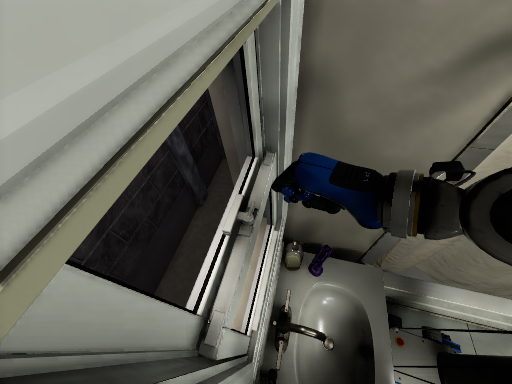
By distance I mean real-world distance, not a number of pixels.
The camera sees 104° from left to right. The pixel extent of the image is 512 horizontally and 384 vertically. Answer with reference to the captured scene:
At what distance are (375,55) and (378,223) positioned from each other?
36.0cm

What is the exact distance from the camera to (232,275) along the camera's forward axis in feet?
1.05

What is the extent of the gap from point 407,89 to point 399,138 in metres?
0.12

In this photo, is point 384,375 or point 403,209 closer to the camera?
point 403,209

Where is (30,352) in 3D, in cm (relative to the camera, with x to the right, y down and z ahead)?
(-10.2, 7.3, 9.1)

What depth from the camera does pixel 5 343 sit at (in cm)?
8.2

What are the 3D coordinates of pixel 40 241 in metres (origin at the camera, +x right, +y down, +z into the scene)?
(-0.057, 0.013, 0.053)

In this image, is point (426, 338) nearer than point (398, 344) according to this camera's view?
No

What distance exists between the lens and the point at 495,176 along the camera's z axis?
135 millimetres

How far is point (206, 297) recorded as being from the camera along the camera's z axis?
0.956ft

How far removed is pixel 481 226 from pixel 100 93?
217mm

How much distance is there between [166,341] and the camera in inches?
7.89

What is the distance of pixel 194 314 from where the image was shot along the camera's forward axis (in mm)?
274

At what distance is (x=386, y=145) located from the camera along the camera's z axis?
51.6 centimetres

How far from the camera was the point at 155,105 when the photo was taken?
3.49 inches

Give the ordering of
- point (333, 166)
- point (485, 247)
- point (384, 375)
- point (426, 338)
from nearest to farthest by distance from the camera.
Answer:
point (485, 247), point (333, 166), point (384, 375), point (426, 338)

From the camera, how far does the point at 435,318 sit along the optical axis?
1443 millimetres

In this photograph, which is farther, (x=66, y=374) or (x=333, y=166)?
(x=333, y=166)

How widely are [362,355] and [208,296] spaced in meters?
0.81

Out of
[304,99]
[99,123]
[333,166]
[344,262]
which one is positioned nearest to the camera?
[99,123]

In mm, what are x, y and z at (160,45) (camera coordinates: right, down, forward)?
(-30, -46, 63)

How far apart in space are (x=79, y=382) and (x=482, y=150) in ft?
5.96

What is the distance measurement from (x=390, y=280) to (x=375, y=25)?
4.896 ft
